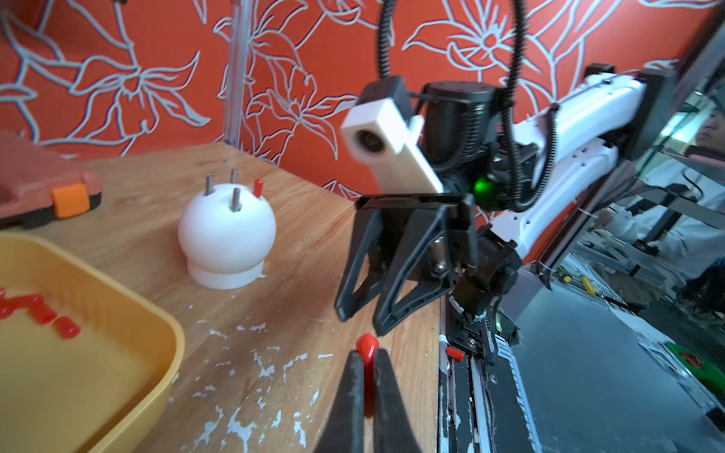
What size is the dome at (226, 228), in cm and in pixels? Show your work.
Real span ≈ 13.3 cm
Edges: (226, 184), (226, 288)
Span in the image = 288 − 184 = 104 px
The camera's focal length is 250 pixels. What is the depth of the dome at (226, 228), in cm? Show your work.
Depth = focal length × real span ÷ span in the image = 250 × 13.3 ÷ 104 = 32.0 cm
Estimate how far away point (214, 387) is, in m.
0.251
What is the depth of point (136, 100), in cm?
57.2
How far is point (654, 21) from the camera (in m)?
0.512
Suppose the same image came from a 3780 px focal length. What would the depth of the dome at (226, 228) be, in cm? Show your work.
Depth = focal length × real span ÷ span in the image = 3780 × 13.3 ÷ 104 = 483.4 cm
